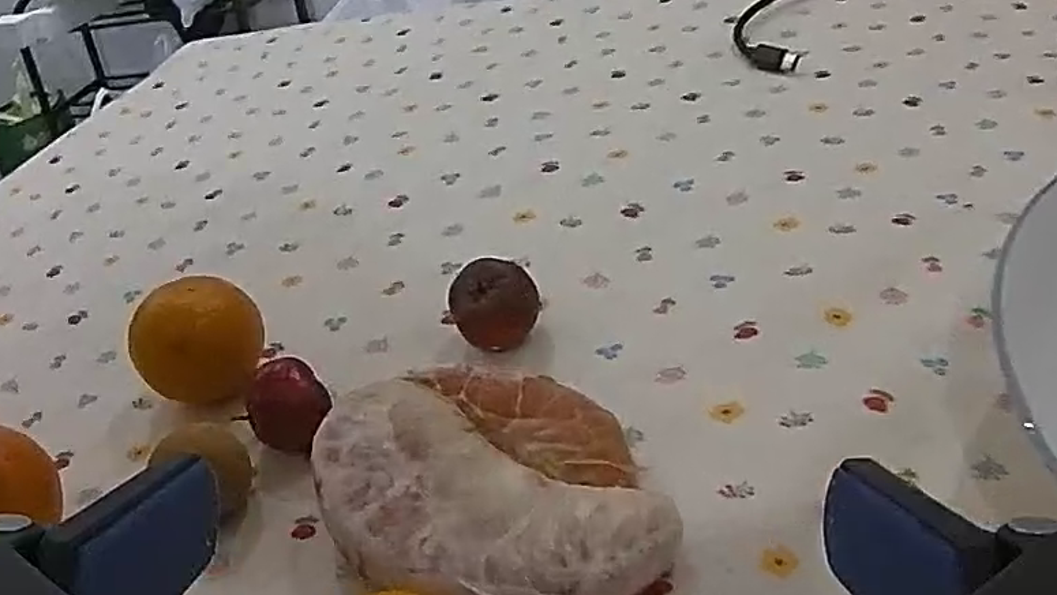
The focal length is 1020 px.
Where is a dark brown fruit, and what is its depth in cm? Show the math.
Position in the image: (490, 296)
Edges: (449, 305), (540, 305)
Size in the image = 540 - 449 = 91 px
Real size ≈ 2.5 cm
Distance from the camera = focal length * real size / size in the image = 1020 * 2.5 / 91 = 28.0 cm
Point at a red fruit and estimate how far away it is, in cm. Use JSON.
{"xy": [285, 401], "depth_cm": 25.4}
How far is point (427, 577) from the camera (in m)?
0.20
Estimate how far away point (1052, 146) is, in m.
0.32
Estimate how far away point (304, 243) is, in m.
0.36
